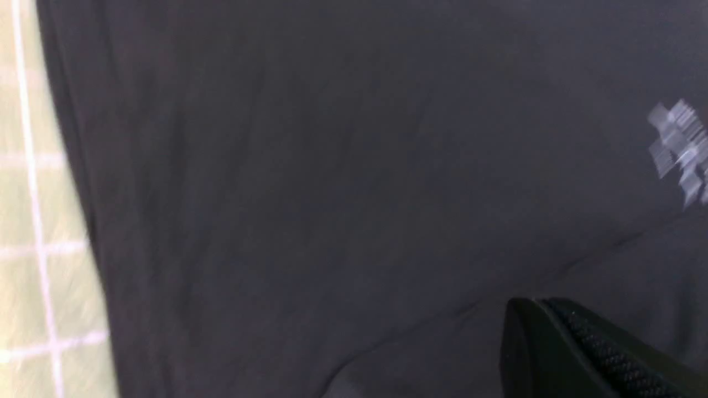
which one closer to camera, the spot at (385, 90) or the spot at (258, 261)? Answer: the spot at (258, 261)
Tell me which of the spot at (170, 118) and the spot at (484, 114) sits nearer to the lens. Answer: the spot at (170, 118)
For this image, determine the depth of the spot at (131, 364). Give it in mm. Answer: ~218 millimetres
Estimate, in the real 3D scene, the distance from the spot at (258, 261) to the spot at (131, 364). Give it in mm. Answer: ~72 millimetres
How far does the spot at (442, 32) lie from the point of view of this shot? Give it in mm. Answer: ~354 millimetres
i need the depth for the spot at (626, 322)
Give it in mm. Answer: ~366 millimetres
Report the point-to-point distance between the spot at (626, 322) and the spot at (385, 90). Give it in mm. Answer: ~243 millimetres
